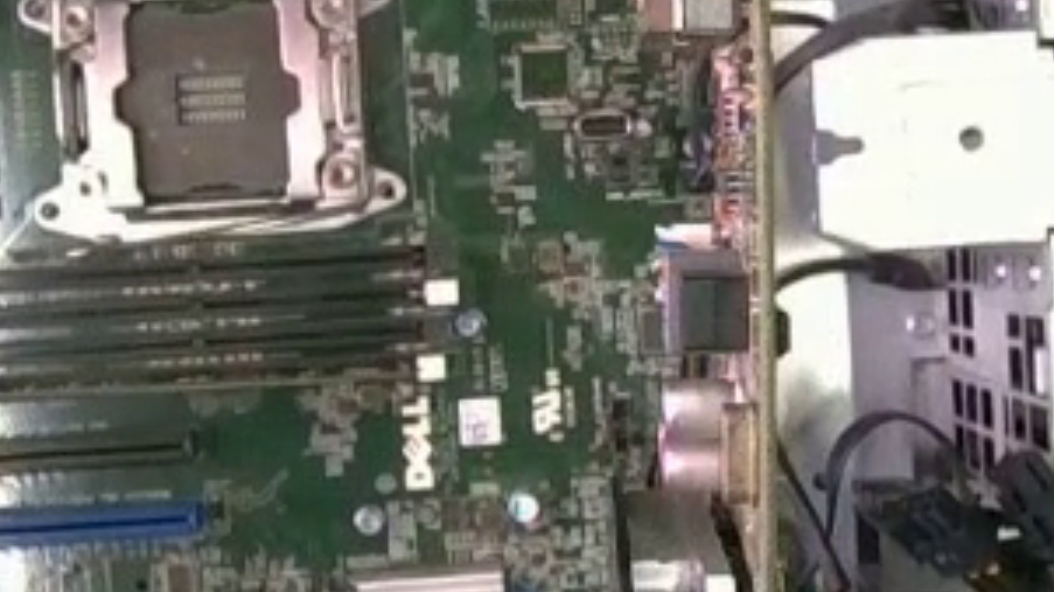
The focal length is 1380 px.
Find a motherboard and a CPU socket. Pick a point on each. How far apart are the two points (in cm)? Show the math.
Motherboard: pixel (194, 169), depth ≈ 38.2 cm
CPU socket: pixel (211, 75), depth ≈ 38.1 cm
Offset across the image ≈ 2.7 cm
Depth offset = 38.2 - 38.1 = 0.1 cm
Straight-line distance = √(offset across the image² + depth offset²) = √(2.7² + 0.1²) = 2.7 cm
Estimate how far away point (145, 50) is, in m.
0.381
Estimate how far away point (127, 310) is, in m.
0.383
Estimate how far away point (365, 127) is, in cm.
38.6
